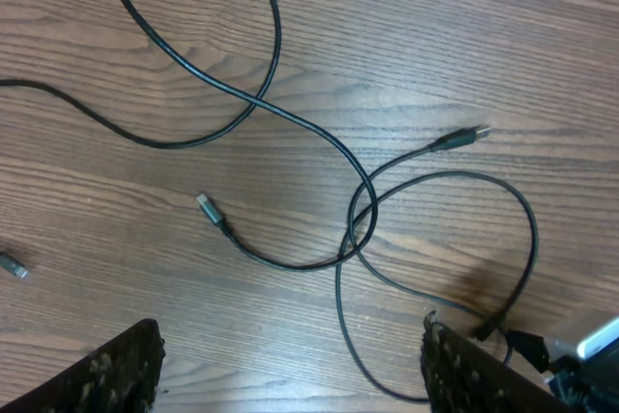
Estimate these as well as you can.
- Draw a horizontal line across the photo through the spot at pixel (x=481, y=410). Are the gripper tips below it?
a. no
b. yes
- a. no
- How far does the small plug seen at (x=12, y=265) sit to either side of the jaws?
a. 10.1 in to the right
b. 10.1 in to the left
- b. 10.1 in to the left
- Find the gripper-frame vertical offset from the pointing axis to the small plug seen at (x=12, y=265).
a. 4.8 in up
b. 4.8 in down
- b. 4.8 in down
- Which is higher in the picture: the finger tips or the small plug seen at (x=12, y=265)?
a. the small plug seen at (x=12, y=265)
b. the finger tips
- a. the small plug seen at (x=12, y=265)
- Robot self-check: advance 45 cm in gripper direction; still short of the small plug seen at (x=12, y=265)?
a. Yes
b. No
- b. No
